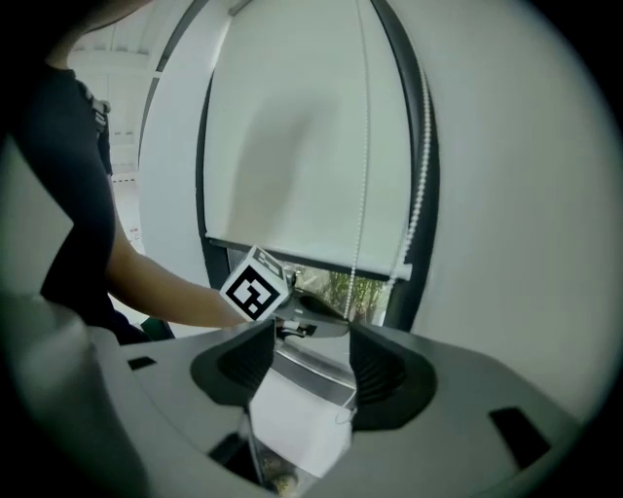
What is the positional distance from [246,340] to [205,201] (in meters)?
0.66

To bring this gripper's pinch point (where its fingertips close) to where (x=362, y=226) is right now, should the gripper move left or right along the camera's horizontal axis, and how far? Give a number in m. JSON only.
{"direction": "right", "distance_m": 0.098}

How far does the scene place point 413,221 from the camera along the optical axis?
0.18 m

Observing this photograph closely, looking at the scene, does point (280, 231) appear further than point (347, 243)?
Yes

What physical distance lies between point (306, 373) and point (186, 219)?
820 millimetres

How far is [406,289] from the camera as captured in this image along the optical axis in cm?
19.5

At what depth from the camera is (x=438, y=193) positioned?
0.491 ft

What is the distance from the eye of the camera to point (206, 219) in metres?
0.54

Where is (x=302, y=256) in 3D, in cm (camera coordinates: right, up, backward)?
(-2.5, -1.4, -34.3)

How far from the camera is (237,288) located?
0.17m

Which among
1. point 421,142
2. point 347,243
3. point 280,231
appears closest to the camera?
point 421,142

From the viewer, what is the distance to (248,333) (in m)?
0.07

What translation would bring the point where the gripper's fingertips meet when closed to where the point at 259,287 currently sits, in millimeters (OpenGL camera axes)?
(-56, 9, -58)

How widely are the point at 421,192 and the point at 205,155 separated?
72.7cm

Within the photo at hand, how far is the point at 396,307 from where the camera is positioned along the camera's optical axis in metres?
0.21

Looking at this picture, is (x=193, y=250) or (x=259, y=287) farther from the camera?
(x=193, y=250)

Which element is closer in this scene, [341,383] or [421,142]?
[421,142]

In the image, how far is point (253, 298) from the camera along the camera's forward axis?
0.17 m

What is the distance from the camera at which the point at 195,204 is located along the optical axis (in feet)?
1.66

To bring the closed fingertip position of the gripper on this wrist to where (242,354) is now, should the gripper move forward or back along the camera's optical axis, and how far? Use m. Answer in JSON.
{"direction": "back", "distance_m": 0.050}

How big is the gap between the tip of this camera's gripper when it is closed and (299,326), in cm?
10.1

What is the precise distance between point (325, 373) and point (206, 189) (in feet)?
2.95

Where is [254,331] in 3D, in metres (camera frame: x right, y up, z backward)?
(-0.032, -0.044, -0.071)

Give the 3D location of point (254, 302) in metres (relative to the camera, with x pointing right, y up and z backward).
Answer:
(-0.070, -0.063, -0.165)

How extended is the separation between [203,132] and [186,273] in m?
0.61

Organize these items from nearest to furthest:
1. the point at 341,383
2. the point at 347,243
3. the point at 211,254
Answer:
the point at 347,243
the point at 341,383
the point at 211,254

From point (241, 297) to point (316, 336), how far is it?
0.386ft
